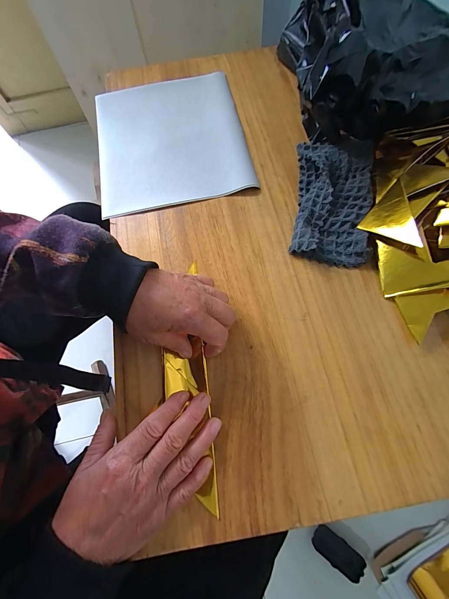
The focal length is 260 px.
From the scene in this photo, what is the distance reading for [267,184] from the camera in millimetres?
359

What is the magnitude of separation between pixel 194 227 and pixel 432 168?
10.84 inches

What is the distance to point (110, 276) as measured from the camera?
0.217 metres

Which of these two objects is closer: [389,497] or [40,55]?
[389,497]

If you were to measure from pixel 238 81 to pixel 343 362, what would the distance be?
46.8 cm

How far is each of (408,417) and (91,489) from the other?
0.287 metres

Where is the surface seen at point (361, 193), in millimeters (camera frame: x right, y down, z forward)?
(169, -130, 324)

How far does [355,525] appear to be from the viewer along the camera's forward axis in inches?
23.64

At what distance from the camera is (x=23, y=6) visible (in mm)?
648

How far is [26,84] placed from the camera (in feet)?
2.866

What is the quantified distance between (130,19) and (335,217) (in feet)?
2.557

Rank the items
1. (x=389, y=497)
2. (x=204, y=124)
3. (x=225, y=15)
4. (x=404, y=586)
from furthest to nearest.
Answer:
(x=225, y=15) → (x=404, y=586) → (x=204, y=124) → (x=389, y=497)

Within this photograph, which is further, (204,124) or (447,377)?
(204,124)

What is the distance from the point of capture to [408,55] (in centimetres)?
31.3

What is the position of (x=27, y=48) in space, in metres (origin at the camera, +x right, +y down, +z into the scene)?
(-0.569, -0.723, 0.761)

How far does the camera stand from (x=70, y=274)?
0.207m

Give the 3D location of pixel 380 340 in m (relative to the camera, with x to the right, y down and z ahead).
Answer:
(0.167, 0.044, 0.281)

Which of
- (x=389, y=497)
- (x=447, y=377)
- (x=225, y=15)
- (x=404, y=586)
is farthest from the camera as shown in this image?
(x=225, y=15)

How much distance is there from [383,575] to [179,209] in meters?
0.823

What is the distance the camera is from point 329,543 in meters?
0.574

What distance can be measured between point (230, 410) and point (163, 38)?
1084 millimetres

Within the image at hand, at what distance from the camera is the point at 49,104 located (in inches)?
36.54

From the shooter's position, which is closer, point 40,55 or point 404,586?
point 404,586
